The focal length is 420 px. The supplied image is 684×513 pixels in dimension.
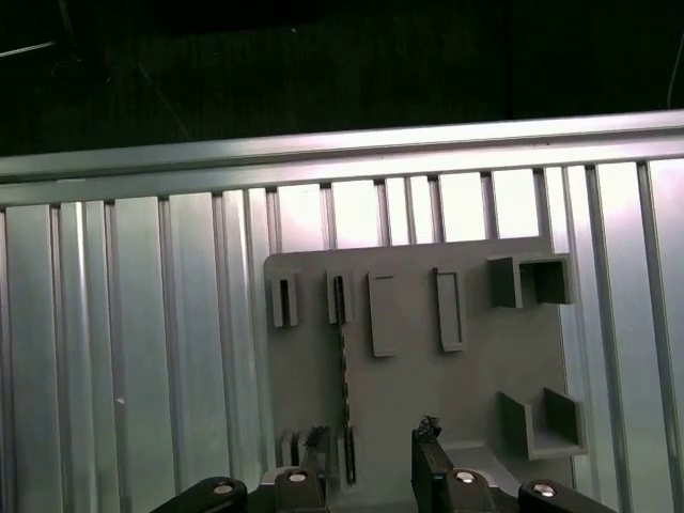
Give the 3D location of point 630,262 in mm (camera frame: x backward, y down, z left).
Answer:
(-312, 1, -214)

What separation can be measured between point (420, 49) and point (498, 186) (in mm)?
966

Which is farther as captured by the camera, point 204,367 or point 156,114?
point 156,114

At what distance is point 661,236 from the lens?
0.31 m

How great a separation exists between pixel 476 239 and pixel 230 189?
0.606ft

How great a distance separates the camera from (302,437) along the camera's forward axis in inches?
11.27

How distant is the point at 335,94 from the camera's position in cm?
111.7

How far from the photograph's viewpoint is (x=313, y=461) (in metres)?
0.12

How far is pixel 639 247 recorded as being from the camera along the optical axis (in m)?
0.31

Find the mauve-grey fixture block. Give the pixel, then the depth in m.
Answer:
(417, 394), 0.298 m

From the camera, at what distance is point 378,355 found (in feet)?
0.94

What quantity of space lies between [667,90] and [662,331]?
3.870 feet

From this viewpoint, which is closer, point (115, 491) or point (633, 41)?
point (115, 491)

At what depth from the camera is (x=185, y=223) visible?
30.8cm

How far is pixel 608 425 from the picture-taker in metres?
0.30

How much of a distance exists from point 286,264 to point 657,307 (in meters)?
0.28

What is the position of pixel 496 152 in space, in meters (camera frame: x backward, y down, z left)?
(-0.315, -0.081, -0.115)
